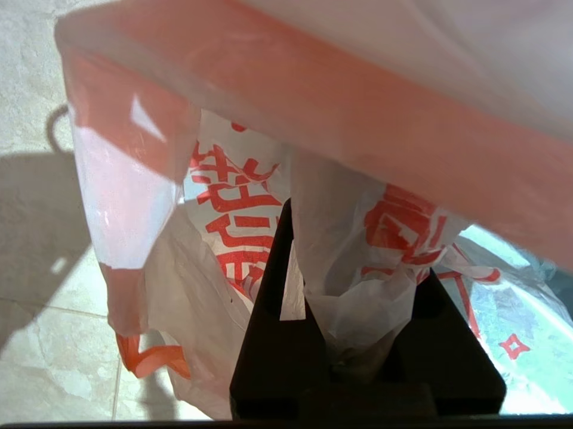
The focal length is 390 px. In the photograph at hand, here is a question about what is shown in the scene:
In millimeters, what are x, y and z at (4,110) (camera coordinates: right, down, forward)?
(-237, -87, 333)

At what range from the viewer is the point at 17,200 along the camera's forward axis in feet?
1.17

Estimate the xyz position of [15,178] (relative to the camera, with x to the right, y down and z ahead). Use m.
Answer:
(-0.240, -0.032, 0.351)

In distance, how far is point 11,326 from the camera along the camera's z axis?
1.300ft

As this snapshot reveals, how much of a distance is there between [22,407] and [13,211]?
228 millimetres

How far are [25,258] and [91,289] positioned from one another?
2.55 inches

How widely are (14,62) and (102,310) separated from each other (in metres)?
0.23

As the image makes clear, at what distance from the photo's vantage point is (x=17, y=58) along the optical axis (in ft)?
1.05

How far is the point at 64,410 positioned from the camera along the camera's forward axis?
1.409 ft

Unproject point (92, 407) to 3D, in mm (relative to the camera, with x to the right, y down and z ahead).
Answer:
(-213, 213, 428)

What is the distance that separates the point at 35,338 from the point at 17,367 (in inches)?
1.71

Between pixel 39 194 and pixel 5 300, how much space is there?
12.0 centimetres

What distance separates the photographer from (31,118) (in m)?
0.34

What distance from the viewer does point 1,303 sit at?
15.30 inches

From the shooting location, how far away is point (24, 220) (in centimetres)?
36.3

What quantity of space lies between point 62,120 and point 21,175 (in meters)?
0.06

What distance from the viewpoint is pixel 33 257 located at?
14.74 inches

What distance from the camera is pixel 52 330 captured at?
0.40 meters
